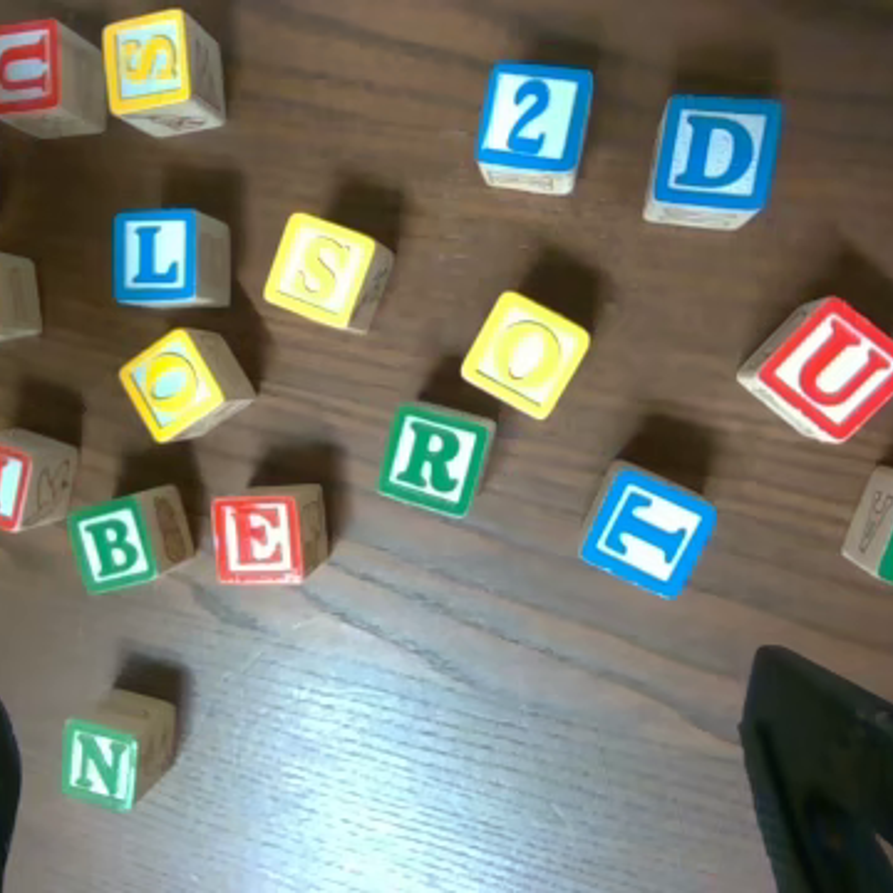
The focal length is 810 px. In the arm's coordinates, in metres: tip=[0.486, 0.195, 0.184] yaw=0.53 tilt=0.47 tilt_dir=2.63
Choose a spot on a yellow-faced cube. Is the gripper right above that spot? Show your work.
Yellow-faced cube: at (527, 350)
Spot straight below the gripper: (491, 533)
Offset right in the picture ≈ 0.013 m
Offset up in the picture ≈ 0.060 m
Picture right, in the arm's axes = (cos(yaw), sin(yaw)) = (cos(0.53), sin(0.53)) = (0.863, 0.506)
Picture up, in the arm's axes = (-sin(yaw), cos(yaw)) = (-0.506, 0.863)
Move = offset right × picture right + offset up × picture up = 0.013 × (0.863, 0.506) + 0.060 × (-0.506, 0.863) = (-0.019, 0.058) m
Target = tip + move = (0.486, 0.195) + (-0.019, 0.058) = (0.467, 0.253) m
Distance to move = √((-0.019)² + 0.058²) = 0.061 m
Lined up (within 0.02 m)? 0.061 ≥ 0.02, so no
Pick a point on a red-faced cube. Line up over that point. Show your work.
Red-faced cube: at (832, 368)
Spot straight below the gripper: (491, 533)
Offset right in the picture ≈ 0.095 m
Offset up in the picture ≈ 0.053 m
Picture right, in the arm's axes = (cos(yaw), sin(yaw)) = (cos(0.53), sin(0.53)) = (0.863, 0.506)
Picture up, in the arm's axes = (-sin(yaw), cos(yaw)) = (-0.506, 0.863)
Move = offset right × picture right + offset up × picture up = 0.095 × (0.863, 0.506) + 0.053 × (-0.506, 0.863) = (0.055, 0.094) m
Target = tip + move = (0.486, 0.195) + (0.055, 0.094) = (0.541, 0.289) m
Distance to move = √(0.055² + 0.094²) = 0.109 m
Already lined up (within 0.02 m)? 0.109 ≥ 0.02, so no
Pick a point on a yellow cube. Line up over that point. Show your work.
Yellow cube: at (336, 264)
Spot straight below the gripper: (491, 533)
Offset right in the picture ≈ -0.046 m
Offset up in the picture ≈ 0.087 m
Picture right, in the arm's axes = (cos(yaw), sin(yaw)) = (cos(0.53), sin(0.53)) = (0.863, 0.506)
Picture up, in the arm's axes = (-sin(yaw), cos(yaw)) = (-0.506, 0.863)
Move = offset right × picture right + offset up × picture up = -0.046 × (0.863, 0.506) + 0.087 × (-0.506, 0.863) = (-0.084, 0.052) m
Target = tip + move = (0.486, 0.195) + (-0.084, 0.052) = (0.402, 0.247) m
Distance to move = √((-0.084)² + 0.052²) = 0.099 m
Already lined up (within 0.02 m)? 0.099 ≥ 0.02, so no
